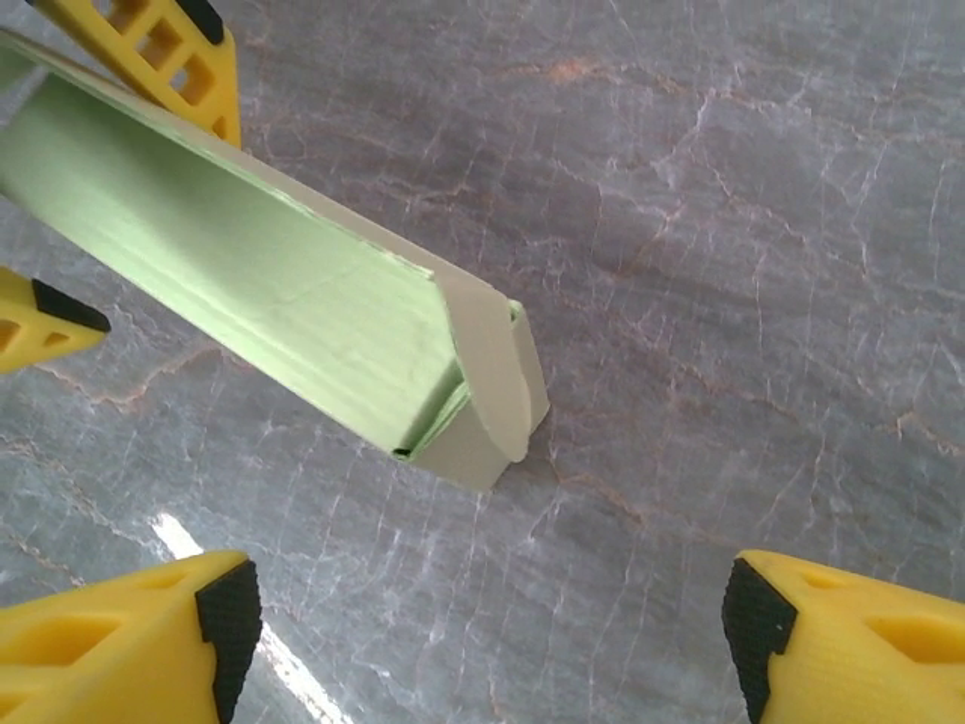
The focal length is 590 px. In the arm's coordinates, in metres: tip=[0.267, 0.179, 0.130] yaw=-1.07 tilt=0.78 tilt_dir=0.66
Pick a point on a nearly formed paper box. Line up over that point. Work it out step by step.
Nearly formed paper box: pixel (377, 331)
Spot straight below the gripper: (542, 564)
Offset right in the picture ~ -0.027 m
Offset up in the picture ~ 0.049 m
Picture right, in the arm's axes = (cos(yaw), sin(yaw)) = (cos(-1.07), sin(-1.07)) = (0.480, -0.877)
Picture up, in the arm's axes = (-sin(yaw), cos(yaw)) = (0.877, 0.480)
Move = offset right * picture right + offset up * picture up = -0.027 * (0.480, -0.877) + 0.049 * (0.877, 0.480) = (0.030, 0.047) m
Goal = tip + move = (0.267, 0.179) + (0.030, 0.047) = (0.297, 0.226) m
Length of the move = sqrt(0.030**2 + 0.047**2) = 0.056 m
Already lined up (within 0.02 m)? 0.056 >= 0.02, so no
